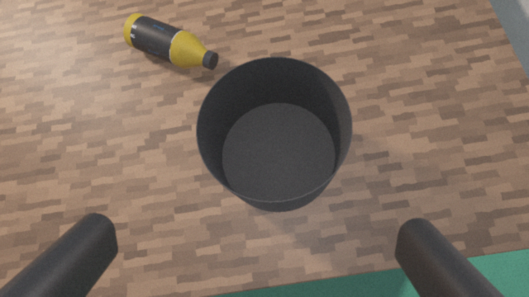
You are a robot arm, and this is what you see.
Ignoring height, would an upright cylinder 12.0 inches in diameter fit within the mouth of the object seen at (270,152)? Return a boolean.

False

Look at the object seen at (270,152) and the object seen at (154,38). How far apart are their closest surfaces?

3.6 inches

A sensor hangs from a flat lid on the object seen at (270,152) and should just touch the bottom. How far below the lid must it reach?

4.8 inches

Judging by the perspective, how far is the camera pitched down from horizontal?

71°

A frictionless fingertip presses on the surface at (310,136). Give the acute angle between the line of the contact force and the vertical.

0°

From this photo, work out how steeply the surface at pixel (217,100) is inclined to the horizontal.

90°

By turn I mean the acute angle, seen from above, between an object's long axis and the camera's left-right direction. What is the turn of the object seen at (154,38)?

27°

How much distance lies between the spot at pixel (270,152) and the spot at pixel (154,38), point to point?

10.6 inches

